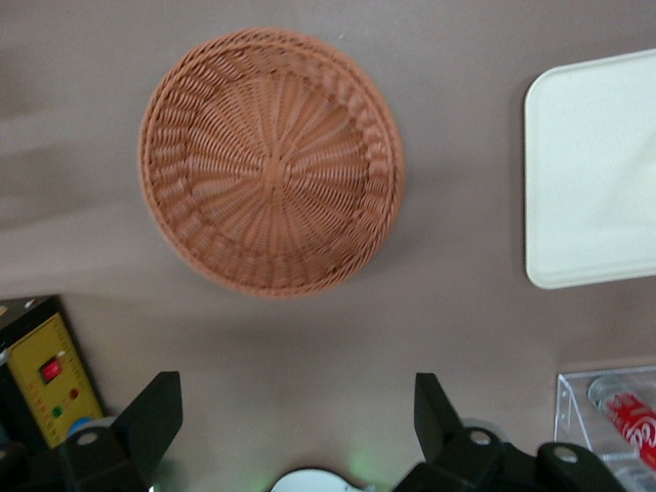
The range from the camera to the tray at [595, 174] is 0.47 m.
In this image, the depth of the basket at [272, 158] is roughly 0.47 m.
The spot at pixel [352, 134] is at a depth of 0.45 m.
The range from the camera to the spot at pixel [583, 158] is 0.46 m.
